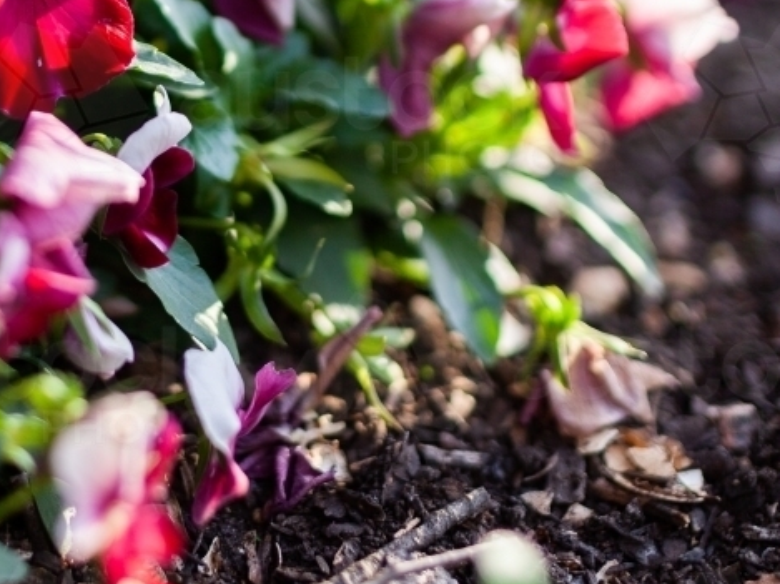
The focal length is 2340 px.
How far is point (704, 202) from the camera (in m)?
0.446
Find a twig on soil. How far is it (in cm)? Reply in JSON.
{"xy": [368, 574], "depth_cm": 33.1}
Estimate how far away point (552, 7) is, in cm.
36.0
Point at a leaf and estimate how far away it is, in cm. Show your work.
Pixel: (587, 215)
Opposite edges: (496, 167), (662, 285)
Size in pixels = √((662 - 496)² + (285 - 167)²) = 204 px
Real size ≈ 3.4 cm
Depth = focal length · real size / size in pixels = 2340 · 3.4 / 204 = 39.0 cm
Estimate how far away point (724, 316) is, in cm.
40.7
